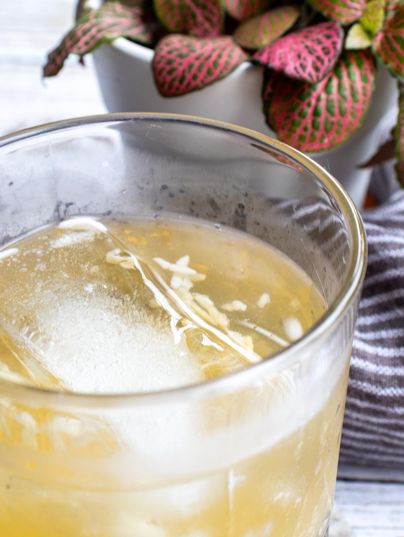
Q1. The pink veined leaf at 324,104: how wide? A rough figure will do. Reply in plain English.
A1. Best guess: 0.03 meters.

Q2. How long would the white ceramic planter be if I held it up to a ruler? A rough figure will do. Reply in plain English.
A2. Probably 0.10 meters.

